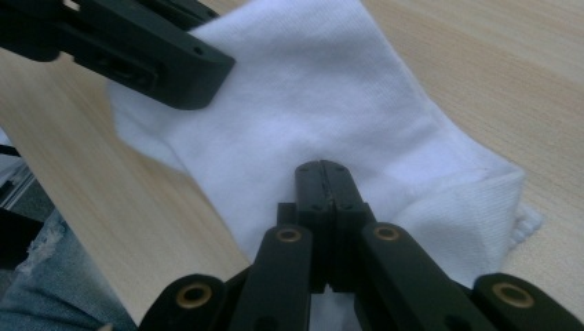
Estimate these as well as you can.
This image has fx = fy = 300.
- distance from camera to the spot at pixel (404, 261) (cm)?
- roughly 5.2 cm
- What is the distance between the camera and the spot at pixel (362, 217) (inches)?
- roughly 2.6 in
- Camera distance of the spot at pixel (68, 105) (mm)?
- roughly 182 mm
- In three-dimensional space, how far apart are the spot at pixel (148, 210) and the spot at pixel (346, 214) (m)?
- roughly 0.117 m
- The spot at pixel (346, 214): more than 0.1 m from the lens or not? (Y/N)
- N
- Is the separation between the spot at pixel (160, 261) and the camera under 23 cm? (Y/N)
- Y
